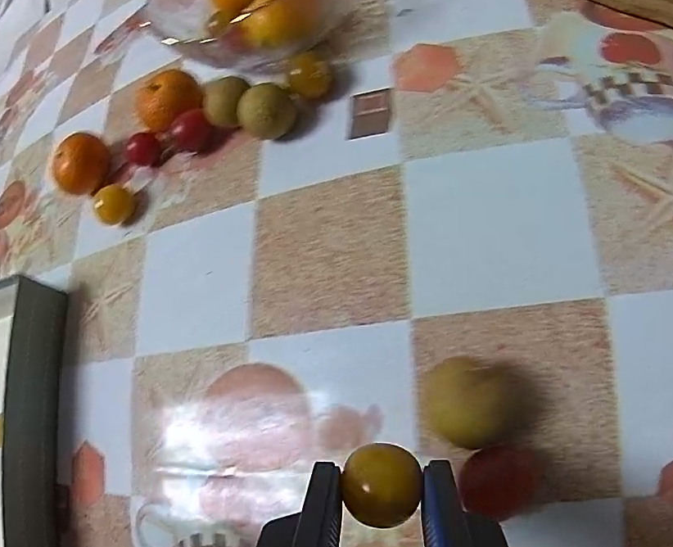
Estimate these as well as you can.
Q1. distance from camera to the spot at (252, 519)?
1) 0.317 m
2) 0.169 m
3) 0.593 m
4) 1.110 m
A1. 2)

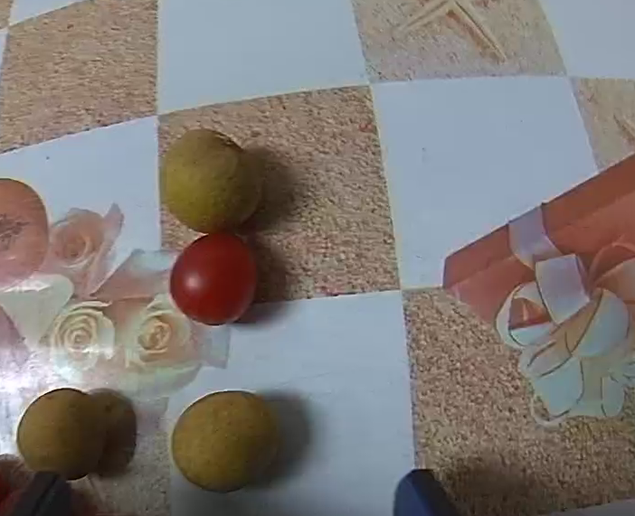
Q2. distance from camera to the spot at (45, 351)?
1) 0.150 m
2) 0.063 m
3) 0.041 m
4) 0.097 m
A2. 1)

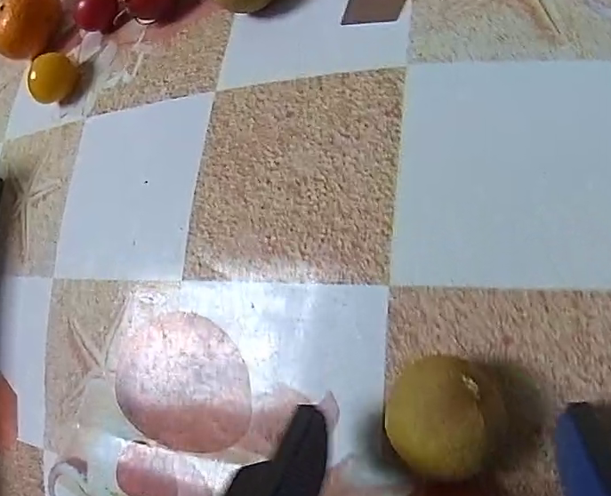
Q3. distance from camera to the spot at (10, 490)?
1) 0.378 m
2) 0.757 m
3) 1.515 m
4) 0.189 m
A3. 4)

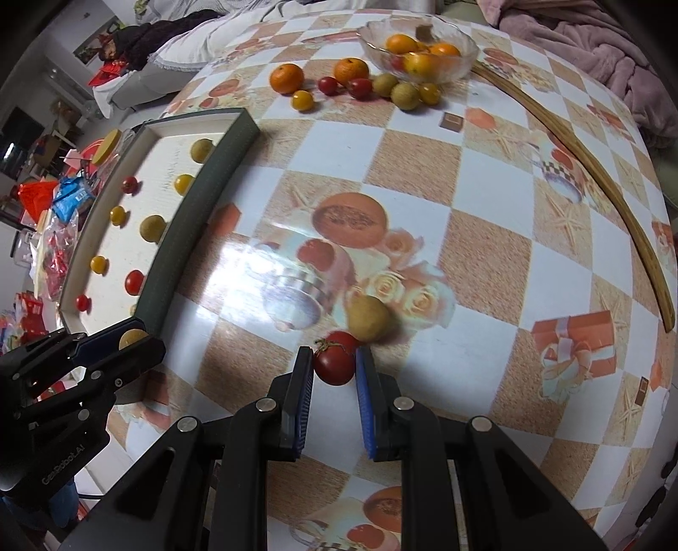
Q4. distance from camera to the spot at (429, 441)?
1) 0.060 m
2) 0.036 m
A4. 1)

